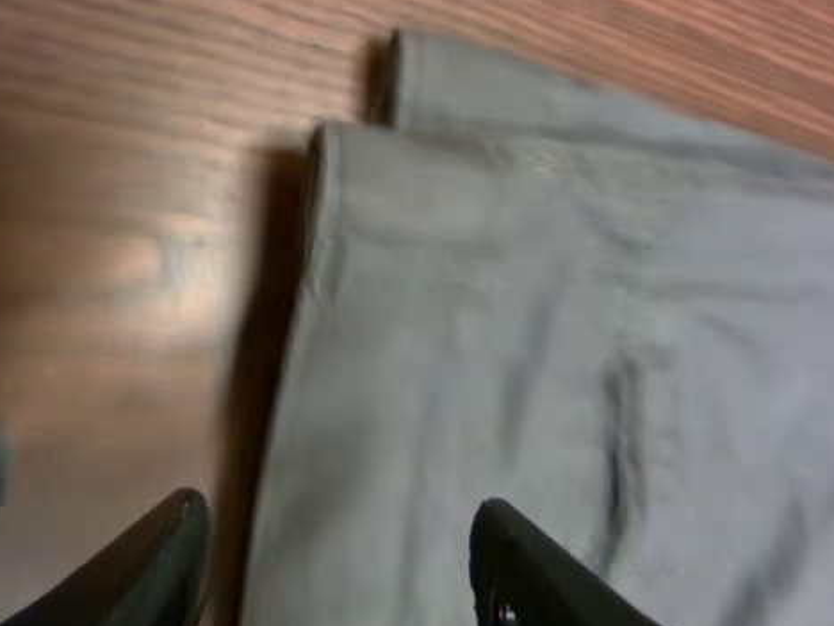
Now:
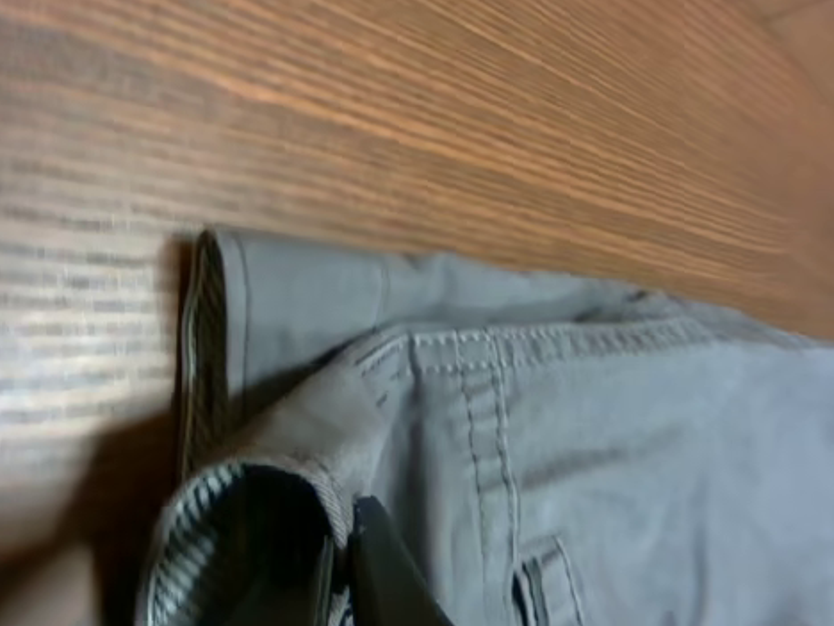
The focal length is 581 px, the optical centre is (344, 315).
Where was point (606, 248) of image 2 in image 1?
[809, 125]
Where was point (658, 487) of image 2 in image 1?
[824, 389]
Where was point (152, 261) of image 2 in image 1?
[350, 56]
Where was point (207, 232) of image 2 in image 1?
[396, 39]
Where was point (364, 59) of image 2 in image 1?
out of view
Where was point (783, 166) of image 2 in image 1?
out of view
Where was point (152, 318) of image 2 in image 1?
[347, 101]
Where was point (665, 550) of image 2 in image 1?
[820, 455]
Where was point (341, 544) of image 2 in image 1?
on the gripper
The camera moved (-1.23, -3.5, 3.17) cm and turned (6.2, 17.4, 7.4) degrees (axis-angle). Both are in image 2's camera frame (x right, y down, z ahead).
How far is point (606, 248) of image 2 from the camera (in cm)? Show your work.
Same point in image 1: (809, 125)
Lens distortion: small
Corrected for the turn = (809, 125) rotated by (-6.2, -17.4, -7.4) degrees = (544, 179)
Disparity in y = 179 − 248 = -69 px
Pixels from centre = 179 − 315 = -136 px
Depth = (focal length × move down − pixels from centre × move ahead) / disparity = (581 × (-3.5) − (-136) × 3.17) / (-69) = (-2033.5 − (-431.12)) / (-69) = -1602.38 / (-69) = 23.2 cm
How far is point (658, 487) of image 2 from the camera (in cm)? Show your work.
Same point in image 1: (824, 389)
Lens distortion: small
Corrected for the turn = (824, 389) rotated by (-6.2, -17.4, -7.4) degrees = (593, 393)
Disparity in y = 393 − 487 = -94 px
Pixels from centre = 393 − 315 = 78 px
Depth = (focal length × move down − pixels from centre × move ahead) / disparity = (581 × (-3.5) − 78 × 3.17) / (-94) = (-2033.5 − 247.26) / (-94) = -2280.76 / (-94) = 24.3 cm
